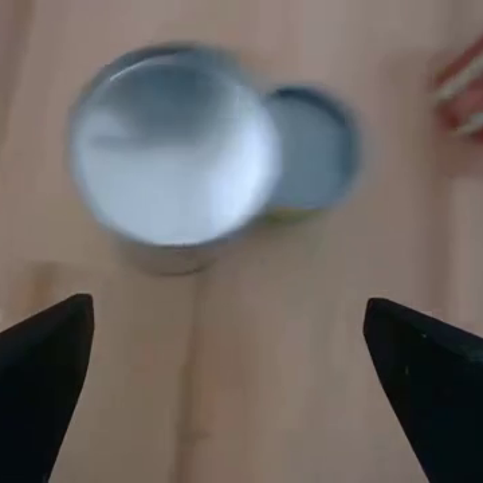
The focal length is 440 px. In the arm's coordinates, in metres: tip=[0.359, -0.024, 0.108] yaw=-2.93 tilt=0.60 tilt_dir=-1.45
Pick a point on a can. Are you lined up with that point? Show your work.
Can: at (173, 142)
Spot straight below the gripper: (206, 339)
Gap right in the image ≈ -0.018 m
Gap up in the image ≈ 0.056 m
Image right, in the arm's axes = (cos(yaw), sin(yaw)) = (cos(-2.93), sin(-2.93)) = (-0.978, -0.210)
Image up, in the arm's axes = (-sin(yaw), cos(yaw)) = (0.210, -0.978)
Move = gap right · image right + gap up · image up = -0.018 · (-0.978, -0.210) + 0.056 · (0.210, -0.978) = (0.029, -0.051) m
Goal = tip + move = (0.359, -0.024) + (0.029, -0.051) = (0.388, -0.075) m
Length of the move = √(0.029² + (-0.051)²) = 0.059 m
Lined up (within 0.02 m)? 0.059 ≥ 0.02, so no
